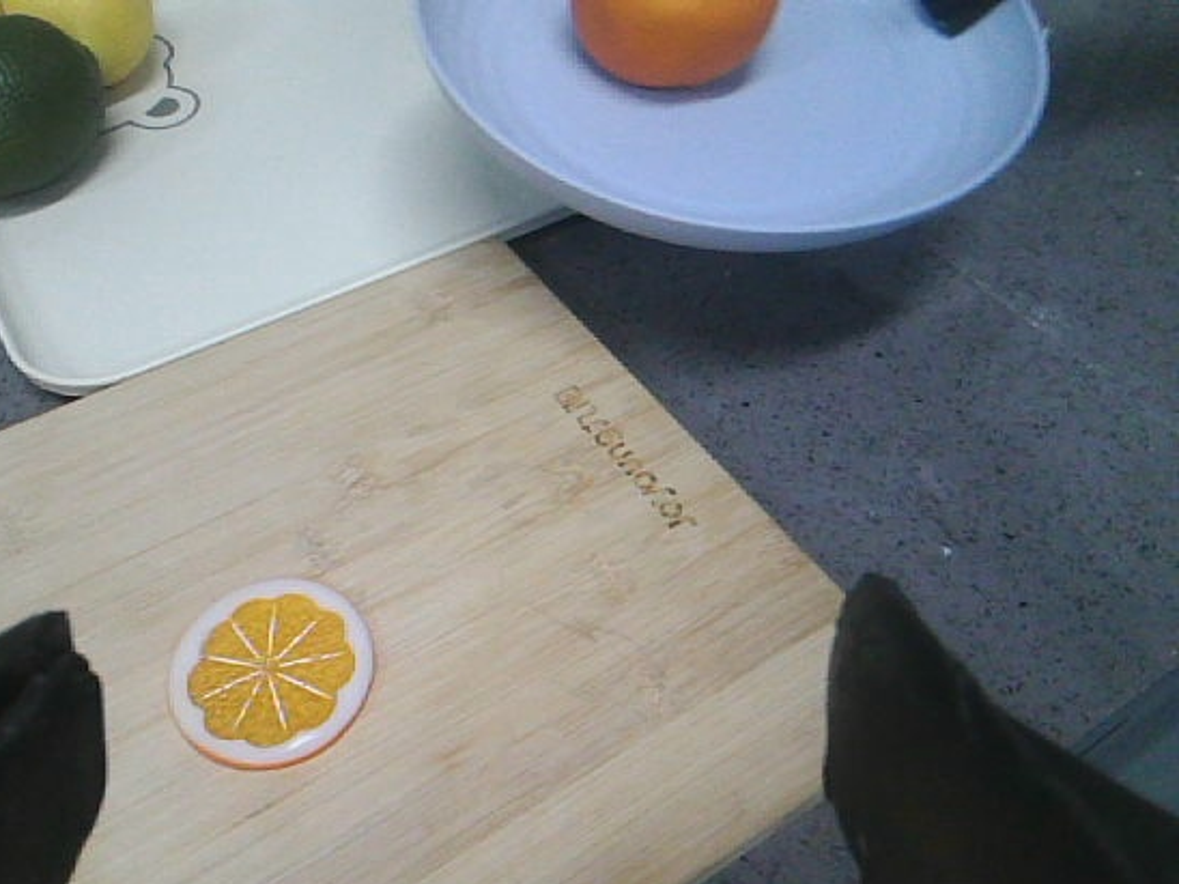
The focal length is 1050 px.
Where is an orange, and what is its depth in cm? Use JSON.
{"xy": [646, 41], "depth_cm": 37.6}
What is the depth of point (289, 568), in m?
0.327
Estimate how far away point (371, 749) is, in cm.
29.1
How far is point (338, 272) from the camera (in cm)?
43.2
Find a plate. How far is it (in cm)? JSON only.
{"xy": [861, 119], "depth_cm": 38.5}
